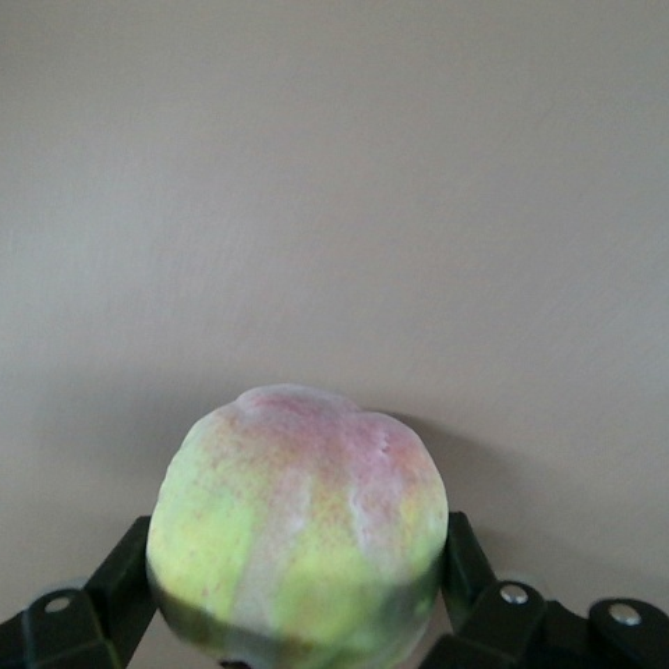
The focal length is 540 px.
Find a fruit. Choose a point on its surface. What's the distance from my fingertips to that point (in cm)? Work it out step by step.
Where the fingertips would meet: at (302, 533), depth ≈ 16.4 cm
Fruit: at (298, 528), depth ≈ 11.7 cm
Forward = object depth - fingertip depth = 11.7 - 16.4 = -4.7 cm
Right of the fingertips ≈ 0.2 cm
Down from the fingertips ≈ -1.8 cm
Distance = √(forward² + right² + down²) = √((-4.7)² + 0.2² + (-1.8)²) = 5.0 cm
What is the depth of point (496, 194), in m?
0.187
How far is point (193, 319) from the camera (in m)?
0.216
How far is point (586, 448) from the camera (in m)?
0.173
